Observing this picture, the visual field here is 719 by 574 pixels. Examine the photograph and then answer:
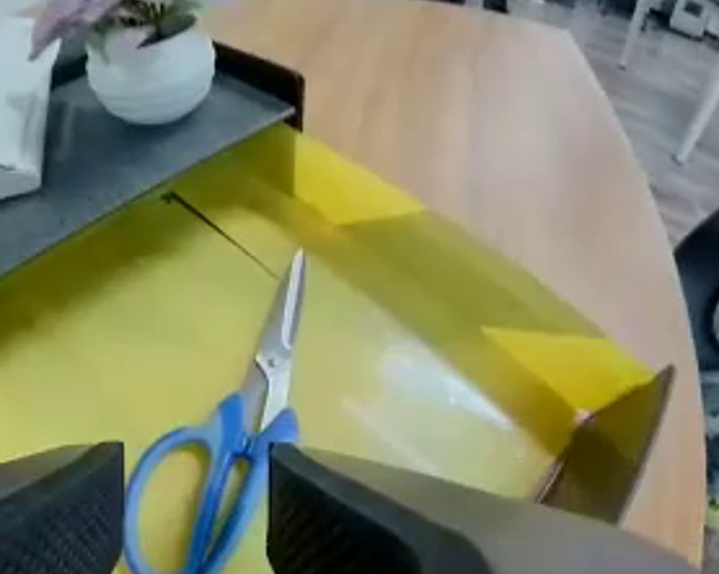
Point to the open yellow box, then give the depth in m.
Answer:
(451, 347), 0.185 m

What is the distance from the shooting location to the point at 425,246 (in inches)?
7.22

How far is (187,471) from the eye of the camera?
0.131m

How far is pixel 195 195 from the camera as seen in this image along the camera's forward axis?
0.210m

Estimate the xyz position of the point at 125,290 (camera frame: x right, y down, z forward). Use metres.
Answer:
(-0.111, 0.004, 0.167)

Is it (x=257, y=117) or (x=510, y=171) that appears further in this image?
(x=510, y=171)

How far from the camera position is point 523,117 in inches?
12.64

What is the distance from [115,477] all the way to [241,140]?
0.142 m

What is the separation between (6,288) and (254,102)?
168mm

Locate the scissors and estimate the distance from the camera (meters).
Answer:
(262,386), 0.153 meters

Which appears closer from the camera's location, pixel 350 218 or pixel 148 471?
pixel 148 471

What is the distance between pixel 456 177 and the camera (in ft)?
0.851

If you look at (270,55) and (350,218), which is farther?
(270,55)

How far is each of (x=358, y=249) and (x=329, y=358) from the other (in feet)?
0.200

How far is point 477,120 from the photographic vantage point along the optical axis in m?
0.307

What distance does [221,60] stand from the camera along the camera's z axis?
188 millimetres

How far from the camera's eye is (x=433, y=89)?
329 millimetres

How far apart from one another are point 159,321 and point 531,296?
15.8 cm

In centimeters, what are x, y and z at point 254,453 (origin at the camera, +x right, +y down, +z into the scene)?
(-3.4, 6.1, 13.4)
